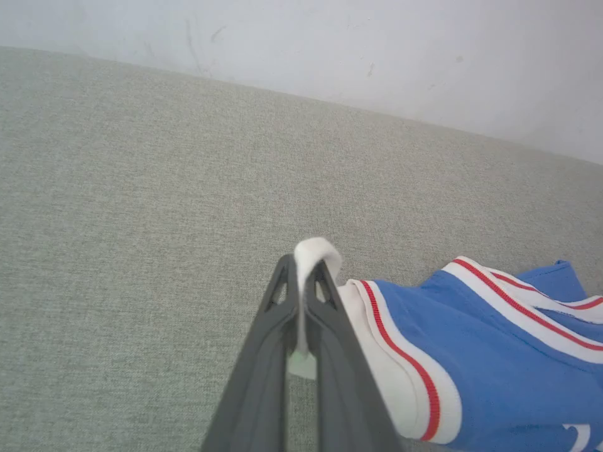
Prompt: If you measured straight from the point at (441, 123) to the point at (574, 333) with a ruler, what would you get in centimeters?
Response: 45.2

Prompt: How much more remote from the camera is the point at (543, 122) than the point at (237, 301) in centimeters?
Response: 36.3

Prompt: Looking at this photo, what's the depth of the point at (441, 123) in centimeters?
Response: 55.1

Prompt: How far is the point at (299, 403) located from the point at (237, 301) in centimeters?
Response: 6.6

